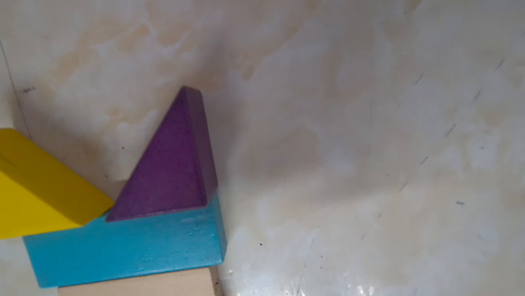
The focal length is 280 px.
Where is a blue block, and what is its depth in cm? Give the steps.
Position in the image: (177, 241)
Edge pixels: (32, 263), (223, 228)
Span in pixels = sqrt((223 - 32)**2 + (263 - 228)**2) = 194 px
Physical span ~ 9.1 cm
Depth = focal length * physical span / span in pixels = 280 * 9.1 / 194 = 13.1 cm
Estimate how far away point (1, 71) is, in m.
0.129
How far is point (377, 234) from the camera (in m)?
0.138
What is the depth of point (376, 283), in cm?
14.3
